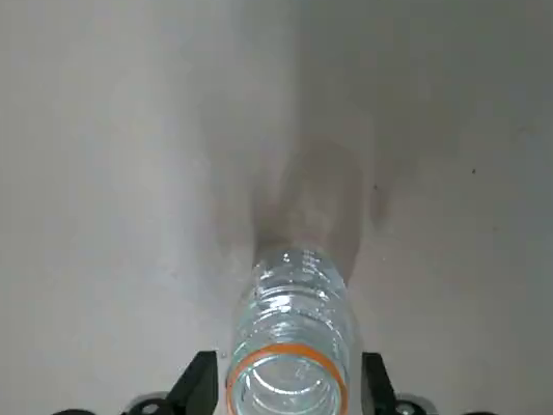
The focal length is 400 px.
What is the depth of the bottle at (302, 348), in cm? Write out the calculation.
True size: about 4.6 cm
Opposite edges: (234, 343), (349, 352)
Size in the image = sqrt((349 - 234)^2 + (352 - 343)^2) = 115 px
Distance = focal length * true size / size in the image = 400 * 4.6 / 115 = 16.0 cm
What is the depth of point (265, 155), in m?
0.210
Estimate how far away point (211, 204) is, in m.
0.217
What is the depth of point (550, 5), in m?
0.191
